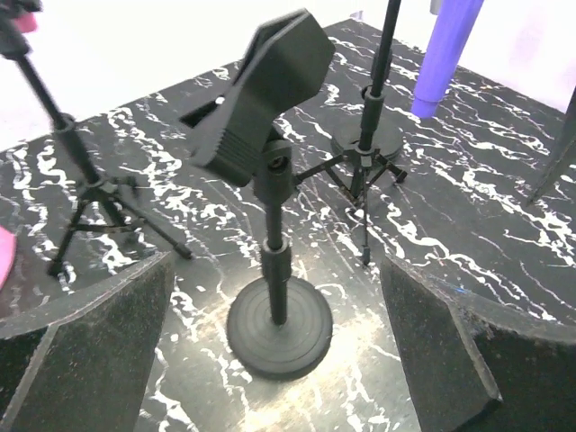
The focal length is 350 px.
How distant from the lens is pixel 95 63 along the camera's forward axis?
0.570 meters

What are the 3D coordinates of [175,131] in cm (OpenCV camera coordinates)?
(-17.3, -14.3, 57.6)

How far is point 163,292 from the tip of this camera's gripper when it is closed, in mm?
47

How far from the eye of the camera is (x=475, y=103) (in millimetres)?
608

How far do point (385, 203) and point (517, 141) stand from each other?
25.9cm

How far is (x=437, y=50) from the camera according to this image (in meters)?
0.330

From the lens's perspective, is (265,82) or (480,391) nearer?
(480,391)

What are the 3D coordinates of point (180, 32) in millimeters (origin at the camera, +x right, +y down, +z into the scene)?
(-180, -332, 625)

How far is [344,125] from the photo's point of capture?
1.834ft

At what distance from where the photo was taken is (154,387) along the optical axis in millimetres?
333

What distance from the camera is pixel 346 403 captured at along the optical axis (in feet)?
1.054

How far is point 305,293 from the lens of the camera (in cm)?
37.6

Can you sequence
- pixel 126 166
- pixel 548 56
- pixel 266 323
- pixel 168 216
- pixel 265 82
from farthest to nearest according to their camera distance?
pixel 548 56 → pixel 126 166 → pixel 168 216 → pixel 266 323 → pixel 265 82

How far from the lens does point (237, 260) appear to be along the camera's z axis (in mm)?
421

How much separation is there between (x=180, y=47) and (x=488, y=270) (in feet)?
2.008

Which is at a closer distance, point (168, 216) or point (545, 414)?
point (545, 414)

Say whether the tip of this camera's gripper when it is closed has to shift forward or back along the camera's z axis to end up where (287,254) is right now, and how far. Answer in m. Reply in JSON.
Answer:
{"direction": "forward", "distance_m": 0.110}

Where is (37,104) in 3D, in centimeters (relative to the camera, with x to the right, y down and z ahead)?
(-38.7, -18.1, 55.3)

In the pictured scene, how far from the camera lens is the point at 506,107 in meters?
0.598

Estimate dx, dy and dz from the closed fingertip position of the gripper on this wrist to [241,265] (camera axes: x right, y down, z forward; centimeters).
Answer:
(-4.5, 3.6, 26.7)

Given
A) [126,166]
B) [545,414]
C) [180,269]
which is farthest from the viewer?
[126,166]

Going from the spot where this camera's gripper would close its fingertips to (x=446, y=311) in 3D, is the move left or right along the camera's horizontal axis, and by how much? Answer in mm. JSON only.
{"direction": "right", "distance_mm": 45}

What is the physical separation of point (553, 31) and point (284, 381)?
679mm

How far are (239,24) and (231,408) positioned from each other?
66.4cm

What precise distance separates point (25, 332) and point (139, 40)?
64.5 centimetres

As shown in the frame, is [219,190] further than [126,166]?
No

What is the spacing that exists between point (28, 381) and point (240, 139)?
0.382 feet
